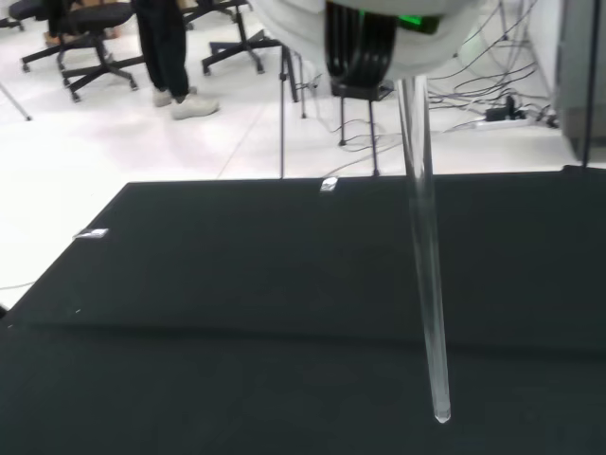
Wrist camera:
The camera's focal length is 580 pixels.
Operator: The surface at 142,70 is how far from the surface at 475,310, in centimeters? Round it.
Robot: Around 371 cm, point to point.
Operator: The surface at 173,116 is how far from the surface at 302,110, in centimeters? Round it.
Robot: Around 71 cm, point to point.
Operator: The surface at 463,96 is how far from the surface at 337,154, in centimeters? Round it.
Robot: Around 75 cm, point to point.
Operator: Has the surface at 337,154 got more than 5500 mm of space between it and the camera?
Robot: No.
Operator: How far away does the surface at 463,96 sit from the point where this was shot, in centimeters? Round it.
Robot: Approximately 280 cm.
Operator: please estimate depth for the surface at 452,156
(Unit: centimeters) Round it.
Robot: Depth: 235 cm.
